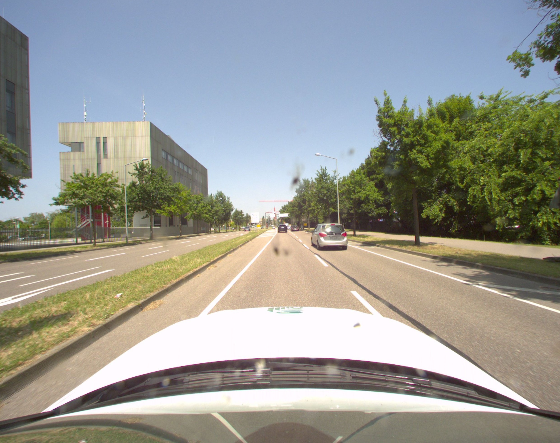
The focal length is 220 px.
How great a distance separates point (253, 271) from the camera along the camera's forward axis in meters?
7.22

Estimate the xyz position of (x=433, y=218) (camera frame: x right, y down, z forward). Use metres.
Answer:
(14.12, -0.21, 20.08)

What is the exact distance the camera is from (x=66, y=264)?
10.8 m

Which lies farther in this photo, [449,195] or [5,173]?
[449,195]

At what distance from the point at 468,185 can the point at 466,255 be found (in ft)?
37.0

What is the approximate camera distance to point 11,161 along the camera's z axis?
15173 mm

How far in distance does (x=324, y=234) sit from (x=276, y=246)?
4367mm

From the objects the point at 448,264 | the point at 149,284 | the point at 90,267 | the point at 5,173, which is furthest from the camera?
the point at 5,173

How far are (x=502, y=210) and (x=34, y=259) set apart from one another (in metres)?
30.7

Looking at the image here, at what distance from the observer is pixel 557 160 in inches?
500

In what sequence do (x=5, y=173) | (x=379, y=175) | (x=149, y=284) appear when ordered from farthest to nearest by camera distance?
(x=5, y=173) → (x=379, y=175) → (x=149, y=284)

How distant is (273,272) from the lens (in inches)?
281

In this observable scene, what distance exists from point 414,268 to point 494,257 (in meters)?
4.04

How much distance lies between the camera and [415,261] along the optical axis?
8.50 meters

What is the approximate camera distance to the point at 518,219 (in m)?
14.4

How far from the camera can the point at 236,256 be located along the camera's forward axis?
10.8m

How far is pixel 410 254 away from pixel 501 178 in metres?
9.77

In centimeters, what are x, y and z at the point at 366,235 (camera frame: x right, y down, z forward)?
(922, 146, 2335)

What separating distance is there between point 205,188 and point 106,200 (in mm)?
59190

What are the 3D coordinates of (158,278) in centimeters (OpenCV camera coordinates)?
(-312, 144, 568)

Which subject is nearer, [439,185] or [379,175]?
[379,175]

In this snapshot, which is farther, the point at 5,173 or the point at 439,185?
the point at 439,185

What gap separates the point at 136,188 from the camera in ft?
101
